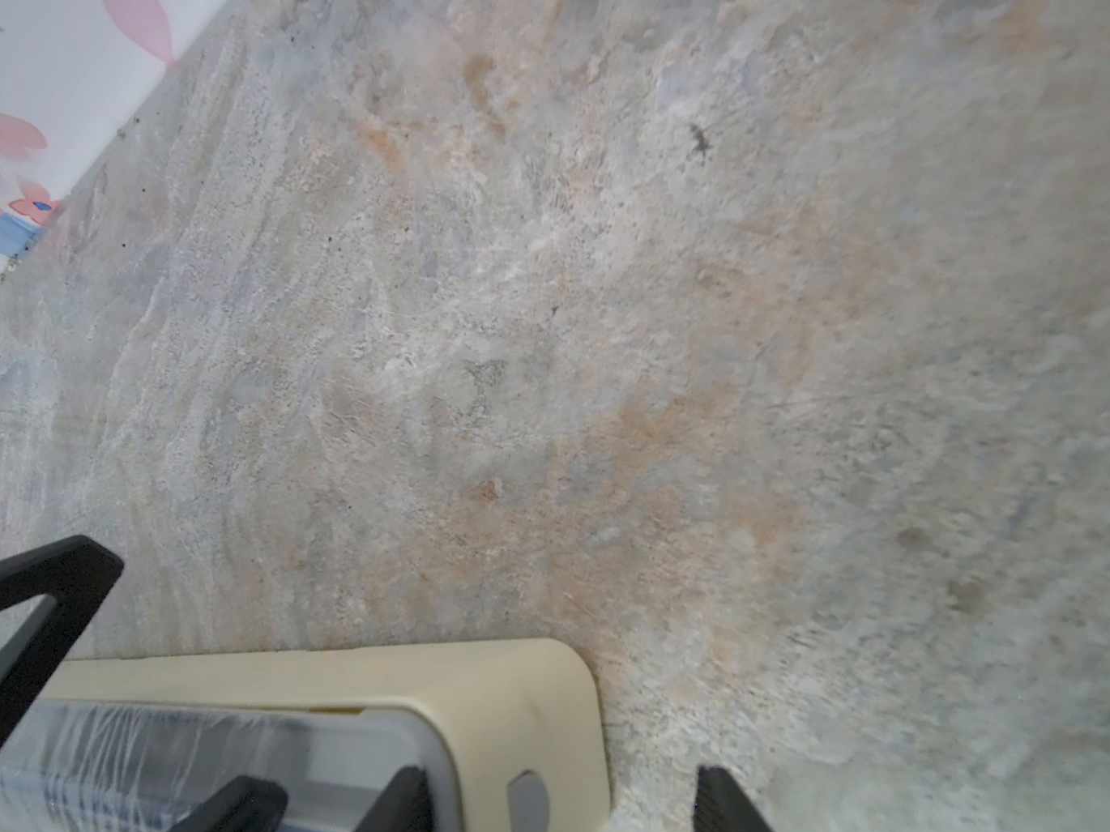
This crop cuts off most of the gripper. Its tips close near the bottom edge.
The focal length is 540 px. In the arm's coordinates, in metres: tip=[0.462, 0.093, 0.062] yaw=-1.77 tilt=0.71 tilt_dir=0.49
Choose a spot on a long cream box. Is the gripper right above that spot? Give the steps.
Long cream box: at (506, 683)
Spot straight below the gripper: (673, 710)
Offset right in the picture ≈ -0.026 m
Offset up in the picture ≈ 0.012 m
Picture right, in the arm's axes = (cos(yaw), sin(yaw)) = (cos(-1.77), sin(-1.77)) = (-0.198, -0.980)
Picture up, in the arm's axes = (-sin(yaw), cos(yaw)) = (0.980, -0.198)
Move = offset right × picture right + offset up × picture up = -0.026 × (-0.198, -0.980) + 0.012 × (0.980, -0.198) = (0.017, 0.023) m
New position = tip + move = (0.462, 0.093) + (0.017, 0.023) = (0.479, 0.116) m
Distance to move = √(0.017² + 0.023²) = 0.029 m
Lined up (within 0.02 m)? 0.029 ≥ 0.02, so no
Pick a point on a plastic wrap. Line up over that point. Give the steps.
Plastic wrap: at (123, 757)
Spot straight below the gripper: (673, 710)
Offset right in the picture ≈ -0.135 m
Offset up in the picture ≈ -0.016 m
Picture right, in the arm's axes = (cos(yaw), sin(yaw)) = (cos(-1.77), sin(-1.77)) = (-0.198, -0.980)
Picture up, in the arm's axes = (-sin(yaw), cos(yaw)) = (0.980, -0.198)
Move = offset right × picture right + offset up × picture up = -0.135 × (-0.198, -0.980) + (-0.016) × (0.980, -0.198) = (0.011, 0.135) m
New position = tip + move = (0.462, 0.093) + (0.011, 0.135) = (0.473, 0.228) m
Distance to move = √(0.011² + 0.135²) = 0.135 m
Already lined up (within 0.02 m)? 0.135 ≥ 0.02, so no
